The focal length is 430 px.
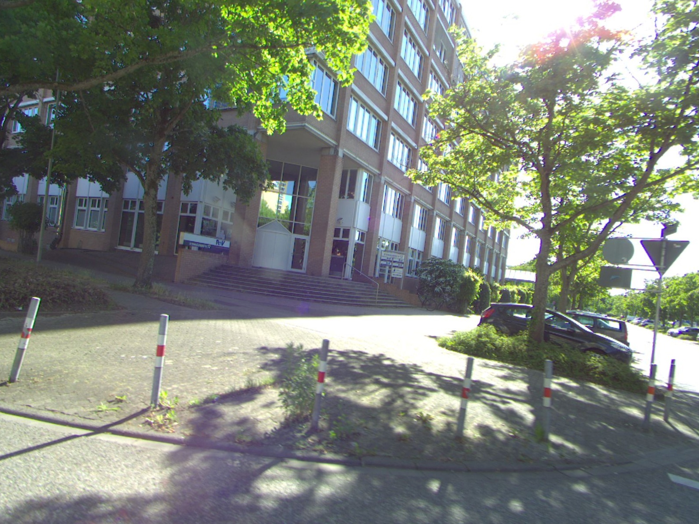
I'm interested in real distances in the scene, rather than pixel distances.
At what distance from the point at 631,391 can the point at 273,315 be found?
8.43m

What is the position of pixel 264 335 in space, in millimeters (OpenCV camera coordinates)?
(-1669, 1377, 8271)

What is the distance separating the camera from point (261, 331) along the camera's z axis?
8.76m

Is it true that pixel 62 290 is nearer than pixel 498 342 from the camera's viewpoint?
Yes

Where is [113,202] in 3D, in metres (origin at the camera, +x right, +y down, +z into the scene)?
(-14.89, -3.59, 26.48)

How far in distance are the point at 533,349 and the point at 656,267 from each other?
2.99m

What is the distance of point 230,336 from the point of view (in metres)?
7.64

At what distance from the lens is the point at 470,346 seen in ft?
35.2

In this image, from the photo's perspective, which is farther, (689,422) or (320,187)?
(320,187)

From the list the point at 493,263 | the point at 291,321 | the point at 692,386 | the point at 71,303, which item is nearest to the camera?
the point at 71,303

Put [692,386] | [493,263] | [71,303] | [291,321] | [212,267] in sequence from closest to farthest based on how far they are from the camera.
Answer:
[71,303], [291,321], [692,386], [212,267], [493,263]

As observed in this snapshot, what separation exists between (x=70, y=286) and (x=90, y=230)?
23.5m

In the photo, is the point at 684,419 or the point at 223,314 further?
the point at 223,314

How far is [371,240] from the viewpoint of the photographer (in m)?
27.3

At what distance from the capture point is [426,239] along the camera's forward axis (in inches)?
1459

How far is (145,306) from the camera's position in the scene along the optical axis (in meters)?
9.70

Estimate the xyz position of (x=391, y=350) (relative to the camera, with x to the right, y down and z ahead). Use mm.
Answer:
(889, 1826, 9238)

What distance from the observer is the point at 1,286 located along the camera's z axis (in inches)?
274

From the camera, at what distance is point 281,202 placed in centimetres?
2688

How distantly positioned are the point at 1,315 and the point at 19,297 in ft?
1.44

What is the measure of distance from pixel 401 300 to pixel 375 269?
4397 mm

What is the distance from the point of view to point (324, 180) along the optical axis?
22718 mm

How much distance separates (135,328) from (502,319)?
9779 mm
